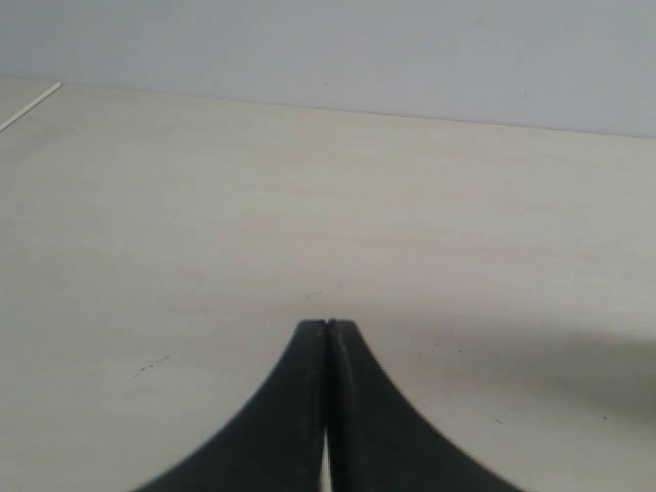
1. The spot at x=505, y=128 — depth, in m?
about 0.651 metres
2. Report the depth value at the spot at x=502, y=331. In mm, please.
about 361 millimetres
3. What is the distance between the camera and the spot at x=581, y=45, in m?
about 0.596 metres
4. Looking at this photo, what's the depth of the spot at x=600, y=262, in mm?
about 436 millimetres
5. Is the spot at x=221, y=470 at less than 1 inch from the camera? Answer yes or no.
no
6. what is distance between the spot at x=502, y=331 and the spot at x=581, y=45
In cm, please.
about 40.8 centimetres
